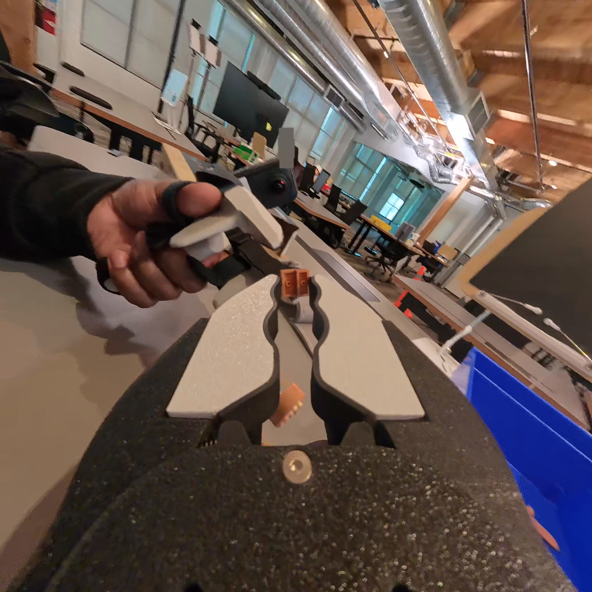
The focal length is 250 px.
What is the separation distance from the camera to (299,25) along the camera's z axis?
428.5cm

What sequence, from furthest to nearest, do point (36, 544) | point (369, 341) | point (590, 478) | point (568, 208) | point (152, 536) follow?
point (568, 208)
point (590, 478)
point (36, 544)
point (369, 341)
point (152, 536)

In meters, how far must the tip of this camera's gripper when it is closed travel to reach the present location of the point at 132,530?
0.117

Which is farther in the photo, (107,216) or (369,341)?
(107,216)

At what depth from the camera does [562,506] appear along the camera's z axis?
322mm

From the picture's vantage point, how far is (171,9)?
4.942 meters

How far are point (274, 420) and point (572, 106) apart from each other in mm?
5292

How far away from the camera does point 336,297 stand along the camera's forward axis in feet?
0.352

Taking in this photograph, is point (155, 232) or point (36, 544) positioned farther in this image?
point (155, 232)

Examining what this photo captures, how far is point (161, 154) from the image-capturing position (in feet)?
1.909

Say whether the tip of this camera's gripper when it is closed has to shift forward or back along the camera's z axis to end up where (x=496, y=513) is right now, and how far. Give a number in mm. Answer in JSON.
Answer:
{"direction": "back", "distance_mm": 97}

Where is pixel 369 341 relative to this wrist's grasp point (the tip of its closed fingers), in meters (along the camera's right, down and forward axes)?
(0.025, 0.025, -0.059)

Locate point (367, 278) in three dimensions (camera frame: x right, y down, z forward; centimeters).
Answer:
(125.1, -30.8, 431.7)

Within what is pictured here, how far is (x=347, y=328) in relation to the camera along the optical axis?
0.091 metres

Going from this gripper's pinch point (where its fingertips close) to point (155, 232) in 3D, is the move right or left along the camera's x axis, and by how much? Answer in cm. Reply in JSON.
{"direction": "left", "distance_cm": 10.3}

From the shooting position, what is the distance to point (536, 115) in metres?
3.163

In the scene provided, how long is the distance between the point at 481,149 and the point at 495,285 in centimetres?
552.1

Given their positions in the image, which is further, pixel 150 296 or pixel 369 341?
pixel 150 296

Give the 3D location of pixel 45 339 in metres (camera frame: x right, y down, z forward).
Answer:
(-0.192, 0.033, 0.190)

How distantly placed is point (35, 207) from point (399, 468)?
309 mm

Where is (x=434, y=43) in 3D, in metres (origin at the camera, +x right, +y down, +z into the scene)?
(1.470, -2.682, 2.640)

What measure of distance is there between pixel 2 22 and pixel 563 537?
3385mm

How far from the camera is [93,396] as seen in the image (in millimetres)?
175

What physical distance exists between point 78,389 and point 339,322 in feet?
0.639

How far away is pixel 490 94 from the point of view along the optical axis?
380.2 cm

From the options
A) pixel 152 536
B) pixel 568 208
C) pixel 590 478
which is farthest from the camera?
pixel 568 208

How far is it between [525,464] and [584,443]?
7.4 cm
